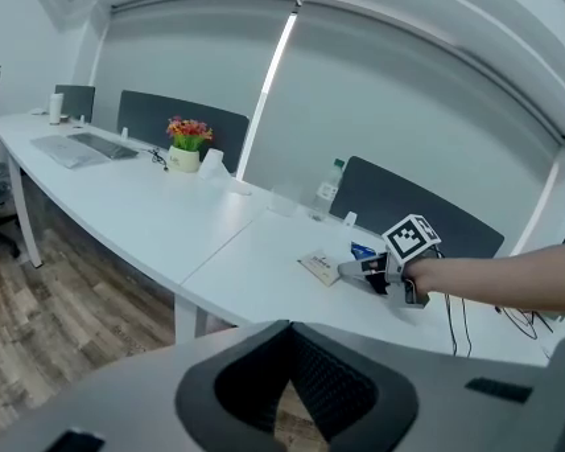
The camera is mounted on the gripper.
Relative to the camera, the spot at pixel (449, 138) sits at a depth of 76cm.
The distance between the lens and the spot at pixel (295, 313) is 29cm.
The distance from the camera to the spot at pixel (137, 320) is 83cm.
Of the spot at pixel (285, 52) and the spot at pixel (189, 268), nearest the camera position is the spot at pixel (189, 268).
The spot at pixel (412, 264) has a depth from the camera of 31cm.
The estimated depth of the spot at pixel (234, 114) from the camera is 70cm.
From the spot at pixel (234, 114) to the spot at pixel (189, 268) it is 65cm.
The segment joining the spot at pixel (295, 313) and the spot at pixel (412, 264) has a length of 22cm.
